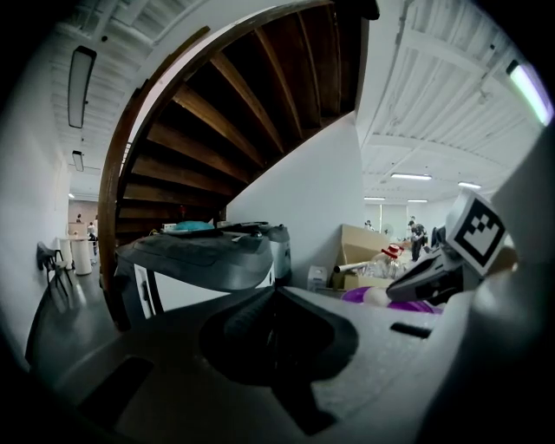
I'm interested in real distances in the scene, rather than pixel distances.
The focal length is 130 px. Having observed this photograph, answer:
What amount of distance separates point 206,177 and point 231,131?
0.548 meters

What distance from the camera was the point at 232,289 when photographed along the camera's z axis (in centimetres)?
29.1

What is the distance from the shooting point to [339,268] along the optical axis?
60.3 cm

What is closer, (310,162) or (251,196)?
(310,162)

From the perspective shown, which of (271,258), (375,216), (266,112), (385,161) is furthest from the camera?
(375,216)

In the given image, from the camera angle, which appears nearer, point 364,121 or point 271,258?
point 271,258

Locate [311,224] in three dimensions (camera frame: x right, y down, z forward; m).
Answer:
(0.404, 0.025, 1.426)

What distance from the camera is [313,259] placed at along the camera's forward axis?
1.429 metres

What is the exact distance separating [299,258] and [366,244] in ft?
2.403

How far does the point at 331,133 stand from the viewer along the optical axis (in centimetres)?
128.9

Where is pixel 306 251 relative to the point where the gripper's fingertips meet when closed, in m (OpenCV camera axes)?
(0.347, 0.290, 1.341)

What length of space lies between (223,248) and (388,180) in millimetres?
4859

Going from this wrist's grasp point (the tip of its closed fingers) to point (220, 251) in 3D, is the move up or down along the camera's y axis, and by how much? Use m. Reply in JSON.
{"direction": "down", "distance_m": 0.027}

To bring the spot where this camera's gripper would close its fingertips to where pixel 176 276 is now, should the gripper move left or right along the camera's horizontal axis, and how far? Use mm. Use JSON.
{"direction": "left", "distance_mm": 249}

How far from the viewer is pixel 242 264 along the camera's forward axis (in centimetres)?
33.9

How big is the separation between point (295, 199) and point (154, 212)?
1.520 m

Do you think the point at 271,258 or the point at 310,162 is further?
the point at 310,162

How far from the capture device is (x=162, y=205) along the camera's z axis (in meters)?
1.136

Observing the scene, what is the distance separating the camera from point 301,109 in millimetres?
1015

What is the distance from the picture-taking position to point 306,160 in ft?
4.543

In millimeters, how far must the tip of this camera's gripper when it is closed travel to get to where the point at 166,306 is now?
385

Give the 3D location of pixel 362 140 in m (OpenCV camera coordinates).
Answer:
(1.274, -1.197, 1.514)

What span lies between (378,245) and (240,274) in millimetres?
1332

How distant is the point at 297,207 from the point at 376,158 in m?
2.533

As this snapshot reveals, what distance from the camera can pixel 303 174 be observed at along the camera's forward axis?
4.614 feet

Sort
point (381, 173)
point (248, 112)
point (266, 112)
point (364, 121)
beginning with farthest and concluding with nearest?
point (381, 173)
point (364, 121)
point (266, 112)
point (248, 112)

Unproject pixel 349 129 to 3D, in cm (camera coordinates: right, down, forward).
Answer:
(87.3, -109.9, 124.3)
